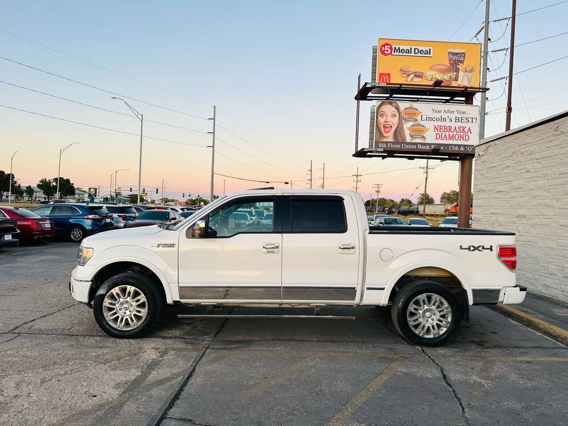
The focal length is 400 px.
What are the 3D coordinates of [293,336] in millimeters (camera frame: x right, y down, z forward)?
(130, 1679, 5484)

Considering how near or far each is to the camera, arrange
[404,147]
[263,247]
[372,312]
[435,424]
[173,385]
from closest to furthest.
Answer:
[435,424]
[173,385]
[263,247]
[372,312]
[404,147]

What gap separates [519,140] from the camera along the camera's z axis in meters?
9.19

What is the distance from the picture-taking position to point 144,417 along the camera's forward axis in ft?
10.9

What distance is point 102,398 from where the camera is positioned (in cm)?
363

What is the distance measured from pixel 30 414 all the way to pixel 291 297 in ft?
9.64

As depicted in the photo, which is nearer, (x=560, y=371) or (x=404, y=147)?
(x=560, y=371)

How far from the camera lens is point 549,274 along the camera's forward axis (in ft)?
26.2

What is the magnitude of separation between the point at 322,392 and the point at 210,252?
223cm

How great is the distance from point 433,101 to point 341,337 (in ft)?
52.7

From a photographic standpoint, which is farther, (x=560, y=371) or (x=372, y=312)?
(x=372, y=312)

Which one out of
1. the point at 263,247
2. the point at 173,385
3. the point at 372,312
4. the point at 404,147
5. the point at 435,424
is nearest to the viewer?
the point at 435,424

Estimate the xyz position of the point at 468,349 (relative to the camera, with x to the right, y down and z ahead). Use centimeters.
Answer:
(237, 175, 516)

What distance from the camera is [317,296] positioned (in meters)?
5.18

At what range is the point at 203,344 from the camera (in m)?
5.11

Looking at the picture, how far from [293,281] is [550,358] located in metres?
3.26

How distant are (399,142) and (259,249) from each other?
48.9 feet

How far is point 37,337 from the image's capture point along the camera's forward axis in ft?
17.0

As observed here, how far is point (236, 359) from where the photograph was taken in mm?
4602

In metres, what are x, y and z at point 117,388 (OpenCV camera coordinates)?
(-1.59, 1.67, 3.84)

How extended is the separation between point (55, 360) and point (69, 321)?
5.25 ft

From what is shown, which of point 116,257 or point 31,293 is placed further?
point 31,293

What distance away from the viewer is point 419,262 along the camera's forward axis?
203 inches
